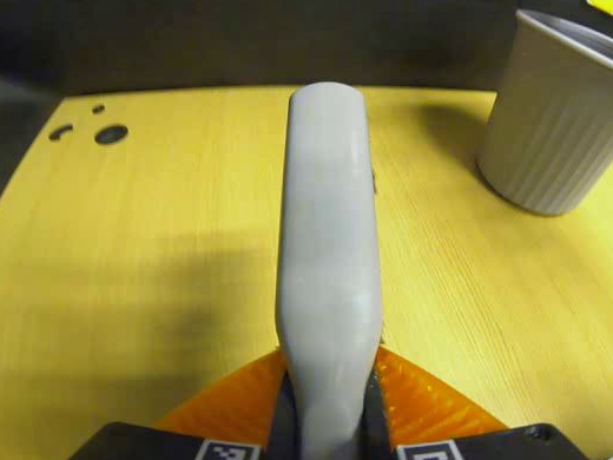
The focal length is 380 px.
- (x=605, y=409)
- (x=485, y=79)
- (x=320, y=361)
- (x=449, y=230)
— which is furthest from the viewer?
(x=485, y=79)

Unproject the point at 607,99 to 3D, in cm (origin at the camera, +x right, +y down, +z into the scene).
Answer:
(31.4, -14.2, 27.7)

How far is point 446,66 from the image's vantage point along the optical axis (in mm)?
588

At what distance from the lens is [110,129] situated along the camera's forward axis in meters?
0.467

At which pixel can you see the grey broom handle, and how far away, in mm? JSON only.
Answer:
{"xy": [327, 221], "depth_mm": 122}

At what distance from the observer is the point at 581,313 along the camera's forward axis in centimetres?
33.0

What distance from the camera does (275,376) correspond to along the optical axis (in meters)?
0.126

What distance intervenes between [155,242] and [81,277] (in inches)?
3.37

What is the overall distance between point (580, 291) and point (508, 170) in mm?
199

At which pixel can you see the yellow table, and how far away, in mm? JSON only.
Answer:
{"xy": [134, 268], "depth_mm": 330}

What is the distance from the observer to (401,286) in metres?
0.357

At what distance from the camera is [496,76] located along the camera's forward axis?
0.615 metres

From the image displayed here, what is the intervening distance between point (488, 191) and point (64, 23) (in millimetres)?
665

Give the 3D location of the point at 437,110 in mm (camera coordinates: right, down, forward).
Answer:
(229, -233, 596)

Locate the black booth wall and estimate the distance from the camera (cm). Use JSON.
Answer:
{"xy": [239, 8], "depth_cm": 44.0}

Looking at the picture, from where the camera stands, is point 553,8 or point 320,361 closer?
point 320,361

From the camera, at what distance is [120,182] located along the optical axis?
402 millimetres

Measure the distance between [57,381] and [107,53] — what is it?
49.1cm

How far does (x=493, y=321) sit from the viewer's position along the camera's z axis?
32.9cm

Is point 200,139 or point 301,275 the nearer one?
point 301,275

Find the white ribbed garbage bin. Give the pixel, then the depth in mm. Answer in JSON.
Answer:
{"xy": [565, 116], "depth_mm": 325}
